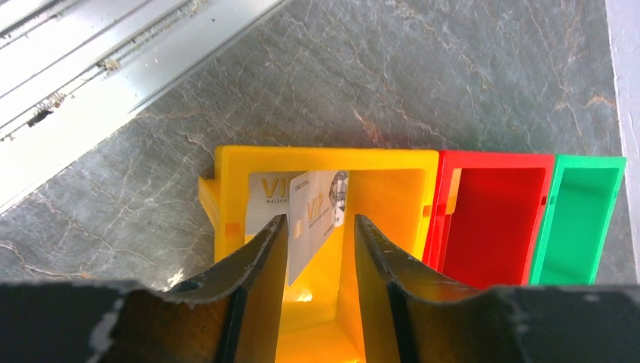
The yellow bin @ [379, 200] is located 7.7 centimeters from the end effector's fingertips.
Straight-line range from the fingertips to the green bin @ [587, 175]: 30.5 centimeters.
